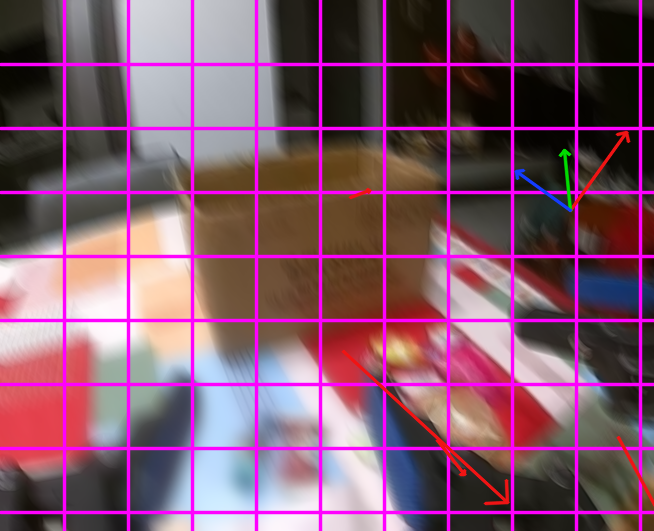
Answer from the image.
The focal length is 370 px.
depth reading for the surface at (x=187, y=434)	9.6 centimeters.
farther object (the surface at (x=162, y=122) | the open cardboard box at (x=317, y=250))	The surface at (x=162, y=122).
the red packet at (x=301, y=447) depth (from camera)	23.3 centimeters.
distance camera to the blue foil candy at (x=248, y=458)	22.8 centimeters.
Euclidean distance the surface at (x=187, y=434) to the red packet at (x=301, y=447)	15.8 centimeters.
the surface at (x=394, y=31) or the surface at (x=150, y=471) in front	The surface at (x=150, y=471).
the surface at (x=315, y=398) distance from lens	29.6 centimeters.
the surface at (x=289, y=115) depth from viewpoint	341.9 centimeters.
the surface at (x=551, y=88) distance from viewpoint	290.2 centimeters.
